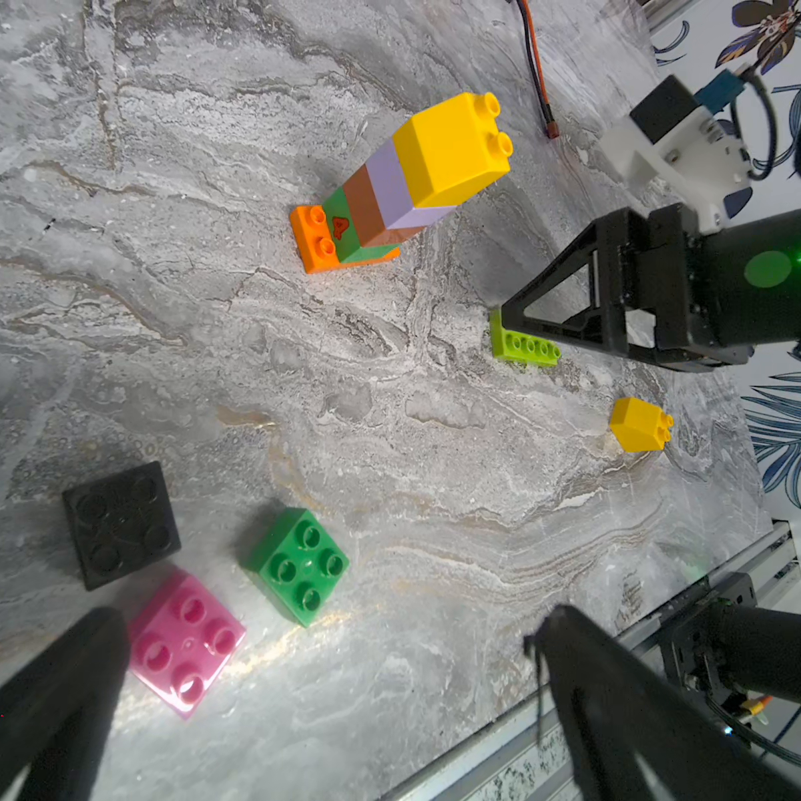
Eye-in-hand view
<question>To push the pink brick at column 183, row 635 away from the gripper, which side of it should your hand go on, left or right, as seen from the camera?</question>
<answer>right</answer>
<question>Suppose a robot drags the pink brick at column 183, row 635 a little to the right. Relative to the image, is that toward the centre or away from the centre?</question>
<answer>toward the centre</answer>
